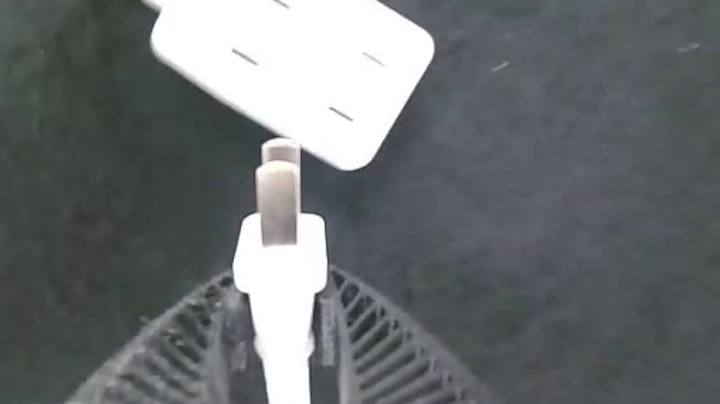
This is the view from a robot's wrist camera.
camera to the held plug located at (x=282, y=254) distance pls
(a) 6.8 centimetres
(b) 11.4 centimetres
(b) 11.4 centimetres
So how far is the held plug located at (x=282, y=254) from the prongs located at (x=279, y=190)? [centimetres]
1.2 centimetres
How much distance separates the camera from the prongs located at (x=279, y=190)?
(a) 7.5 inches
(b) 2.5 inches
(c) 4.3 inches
(c) 4.3 inches
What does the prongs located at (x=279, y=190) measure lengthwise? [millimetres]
19 millimetres
